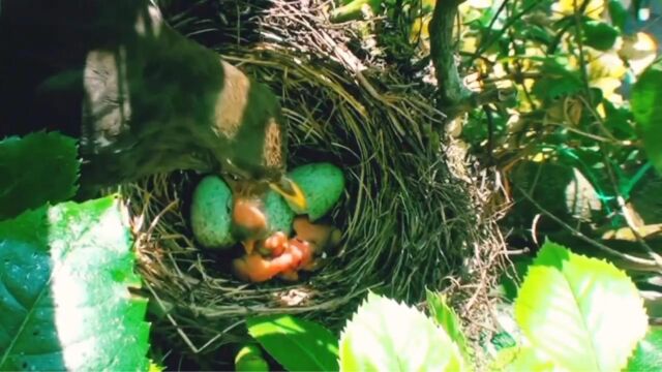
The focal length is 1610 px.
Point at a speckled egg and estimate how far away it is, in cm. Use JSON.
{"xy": [212, 213], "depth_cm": 62.9}
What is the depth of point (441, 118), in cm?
60.9
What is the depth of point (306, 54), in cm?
61.4
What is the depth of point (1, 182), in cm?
34.8
